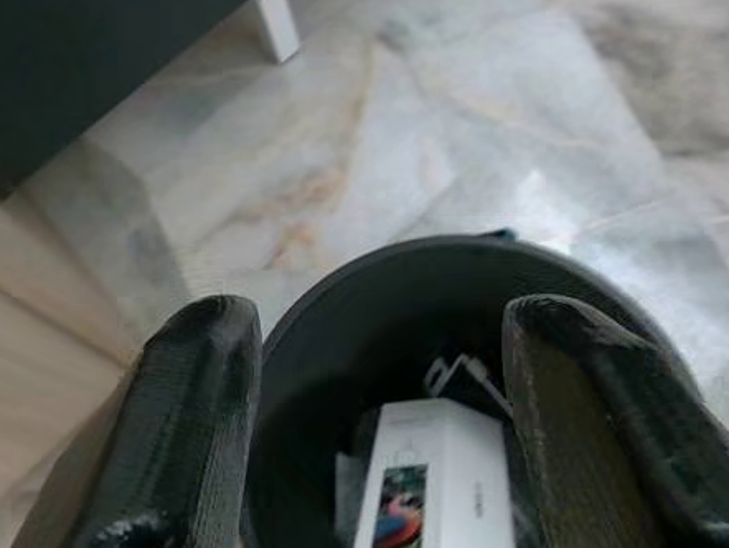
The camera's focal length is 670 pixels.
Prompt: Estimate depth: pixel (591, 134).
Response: The z-distance from the camera to pixel (591, 134) is 83.2 centimetres.

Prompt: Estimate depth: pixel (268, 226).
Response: The z-distance from the camera to pixel (268, 226) is 82.5 centimetres.

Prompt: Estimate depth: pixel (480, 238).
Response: The z-distance from the camera to pixel (480, 238) is 48.7 centimetres.

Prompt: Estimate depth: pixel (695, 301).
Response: The z-distance from the camera to pixel (695, 301) is 74.2 centimetres.

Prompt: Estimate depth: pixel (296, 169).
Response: The z-distance from the camera to pixel (296, 169) is 85.1 centimetres.

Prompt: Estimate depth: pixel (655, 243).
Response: The z-distance from the camera to pixel (655, 243) is 77.3 centimetres.

